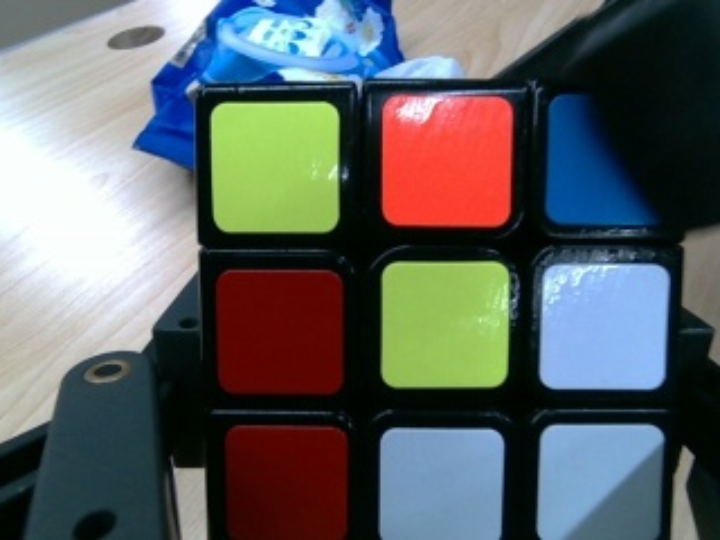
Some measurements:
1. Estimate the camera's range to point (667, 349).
From the look of it, point (667, 349) is 6.6 centimetres from the camera.
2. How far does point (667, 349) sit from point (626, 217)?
A string stretched from point (626, 217) to point (667, 349) would measure 1.9 centimetres.
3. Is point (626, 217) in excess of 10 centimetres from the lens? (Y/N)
N.
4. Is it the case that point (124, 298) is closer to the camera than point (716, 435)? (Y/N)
N.
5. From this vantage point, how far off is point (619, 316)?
The estimated depth of point (619, 316) from the camera is 6.6 centimetres.
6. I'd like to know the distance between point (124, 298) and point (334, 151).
The distance of point (124, 298) from point (334, 151) is about 17.5 centimetres.
